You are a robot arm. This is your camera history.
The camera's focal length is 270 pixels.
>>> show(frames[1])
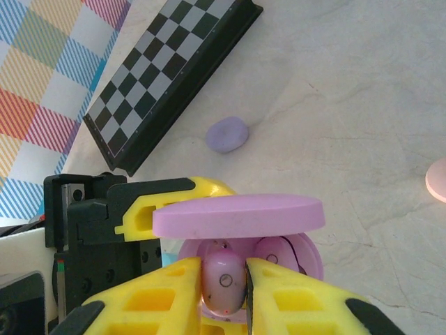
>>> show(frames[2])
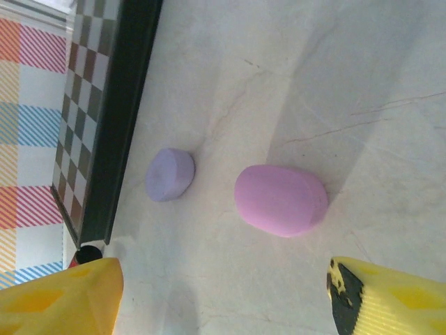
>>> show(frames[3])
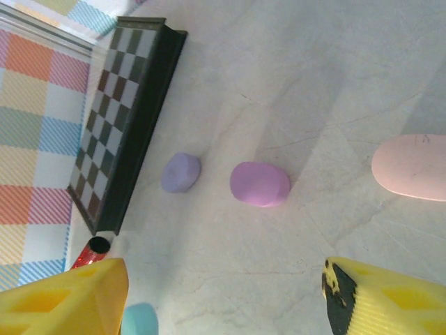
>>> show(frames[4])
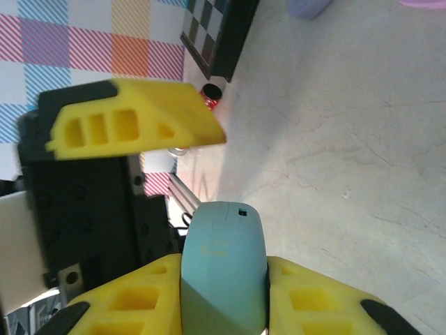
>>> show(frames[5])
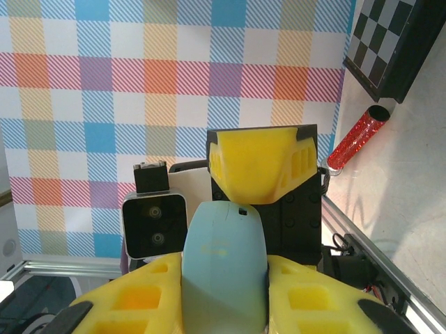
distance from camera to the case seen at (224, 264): 77 mm
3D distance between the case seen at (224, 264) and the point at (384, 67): 478 mm
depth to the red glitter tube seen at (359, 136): 524 mm
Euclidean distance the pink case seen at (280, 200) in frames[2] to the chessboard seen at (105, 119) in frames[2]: 251 mm
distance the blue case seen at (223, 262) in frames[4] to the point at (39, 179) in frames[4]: 97 mm
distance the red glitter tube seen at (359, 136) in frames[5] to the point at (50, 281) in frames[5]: 3606 mm
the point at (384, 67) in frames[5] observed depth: 431 mm
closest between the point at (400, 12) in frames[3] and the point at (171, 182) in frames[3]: the point at (400, 12) in frames[3]
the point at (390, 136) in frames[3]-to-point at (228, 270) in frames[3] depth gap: 91 mm
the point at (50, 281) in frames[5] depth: 3063 mm
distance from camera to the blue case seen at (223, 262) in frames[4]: 75 mm
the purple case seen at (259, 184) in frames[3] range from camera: 253 mm
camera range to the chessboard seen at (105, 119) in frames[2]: 326 mm
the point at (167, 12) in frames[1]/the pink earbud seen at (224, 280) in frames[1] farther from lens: the point at (167, 12) in frames[1]
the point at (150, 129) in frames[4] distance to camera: 88 mm
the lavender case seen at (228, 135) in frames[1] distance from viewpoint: 364 mm
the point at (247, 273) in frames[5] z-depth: 76 mm
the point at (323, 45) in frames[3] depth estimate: 256 mm
